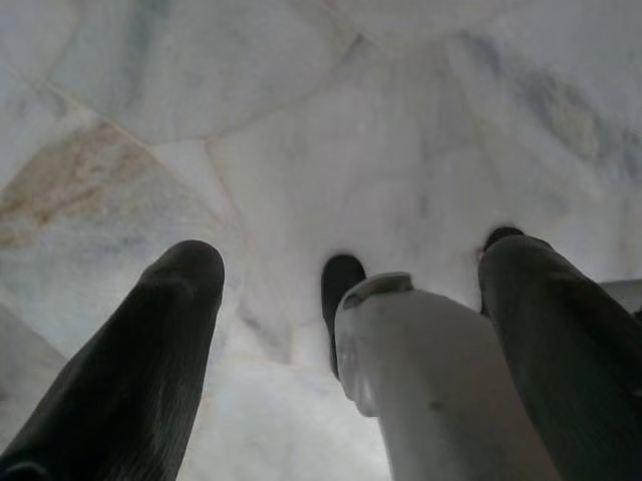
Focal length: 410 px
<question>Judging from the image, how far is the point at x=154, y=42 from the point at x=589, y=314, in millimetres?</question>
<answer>646 mm</answer>
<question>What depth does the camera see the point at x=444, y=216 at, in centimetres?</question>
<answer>59.9 cm</answer>
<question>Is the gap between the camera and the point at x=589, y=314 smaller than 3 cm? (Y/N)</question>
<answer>N</answer>
